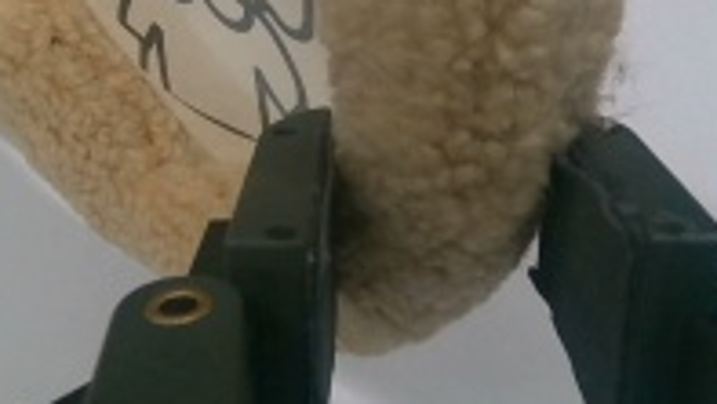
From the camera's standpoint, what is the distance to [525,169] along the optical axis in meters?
0.086

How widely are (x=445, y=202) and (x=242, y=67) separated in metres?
0.053

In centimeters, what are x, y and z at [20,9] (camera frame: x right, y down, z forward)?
(-6.6, -3.8, 15.3)

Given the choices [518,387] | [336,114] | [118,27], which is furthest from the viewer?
[518,387]

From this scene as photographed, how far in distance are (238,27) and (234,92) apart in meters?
0.014

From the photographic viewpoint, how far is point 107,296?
0.196 metres

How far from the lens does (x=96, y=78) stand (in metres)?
0.149

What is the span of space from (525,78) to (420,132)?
12 mm

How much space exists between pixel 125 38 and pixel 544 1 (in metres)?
0.096

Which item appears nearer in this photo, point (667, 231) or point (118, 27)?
point (667, 231)

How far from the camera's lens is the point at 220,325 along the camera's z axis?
6.6 centimetres

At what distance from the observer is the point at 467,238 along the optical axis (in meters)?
0.089

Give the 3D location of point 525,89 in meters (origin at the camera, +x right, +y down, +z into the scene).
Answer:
(0.017, -0.012, 0.081)

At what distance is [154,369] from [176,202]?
8.7 cm

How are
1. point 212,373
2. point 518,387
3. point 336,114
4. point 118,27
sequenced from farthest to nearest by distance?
point 518,387 > point 118,27 > point 336,114 > point 212,373

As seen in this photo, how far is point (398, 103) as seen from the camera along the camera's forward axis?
0.272ft

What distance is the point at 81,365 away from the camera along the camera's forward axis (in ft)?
0.612

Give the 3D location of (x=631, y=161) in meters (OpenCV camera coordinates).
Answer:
(0.029, -0.004, 0.084)

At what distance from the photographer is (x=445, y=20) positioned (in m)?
0.076

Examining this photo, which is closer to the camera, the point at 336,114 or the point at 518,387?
the point at 336,114

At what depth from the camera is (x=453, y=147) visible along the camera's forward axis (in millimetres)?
84

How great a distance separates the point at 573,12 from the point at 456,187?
0.072ft
